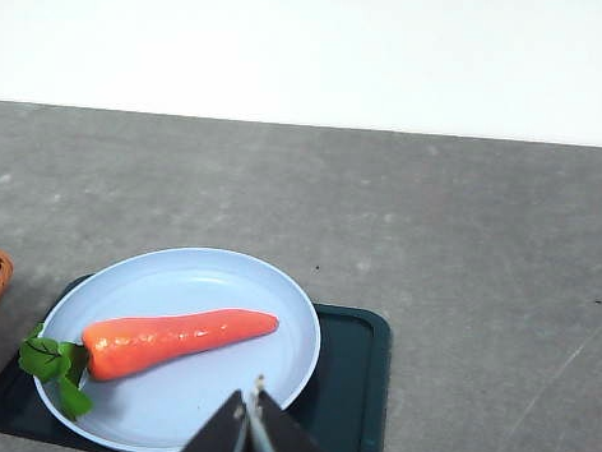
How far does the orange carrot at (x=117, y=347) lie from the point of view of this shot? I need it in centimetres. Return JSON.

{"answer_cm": 38.3}

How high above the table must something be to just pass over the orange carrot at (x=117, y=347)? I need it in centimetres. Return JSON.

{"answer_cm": 4.8}

